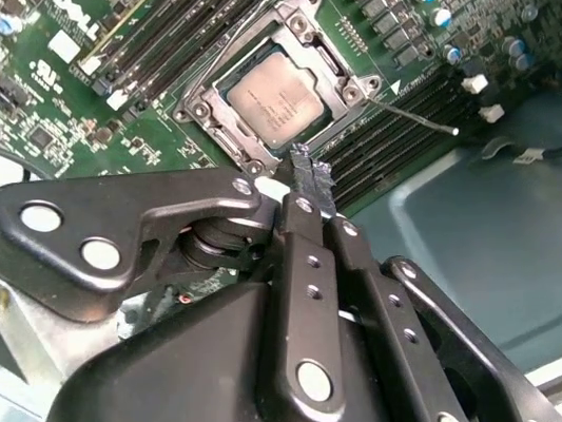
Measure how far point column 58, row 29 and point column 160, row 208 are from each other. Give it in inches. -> 7.2
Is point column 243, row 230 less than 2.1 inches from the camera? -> No
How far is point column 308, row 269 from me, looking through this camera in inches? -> 3.5
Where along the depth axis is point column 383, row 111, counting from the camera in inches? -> 9.4
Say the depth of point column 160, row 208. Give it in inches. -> 3.4
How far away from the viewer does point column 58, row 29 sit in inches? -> 8.4
